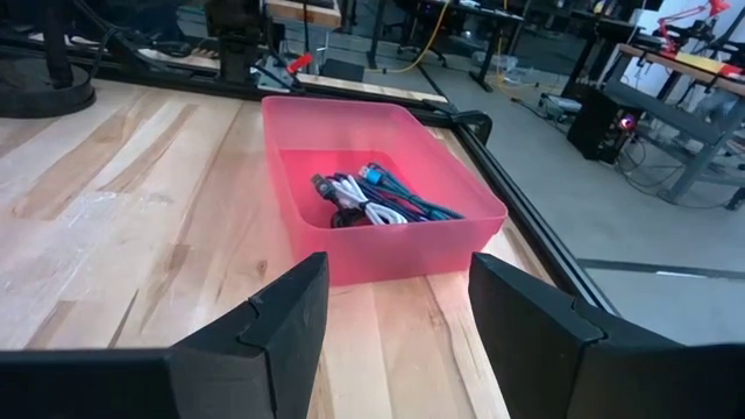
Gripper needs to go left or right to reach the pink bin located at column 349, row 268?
left

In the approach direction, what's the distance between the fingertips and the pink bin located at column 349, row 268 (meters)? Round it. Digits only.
0.17

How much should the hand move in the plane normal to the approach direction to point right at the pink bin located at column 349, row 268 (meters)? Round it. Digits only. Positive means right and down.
(-0.03, 0.09)

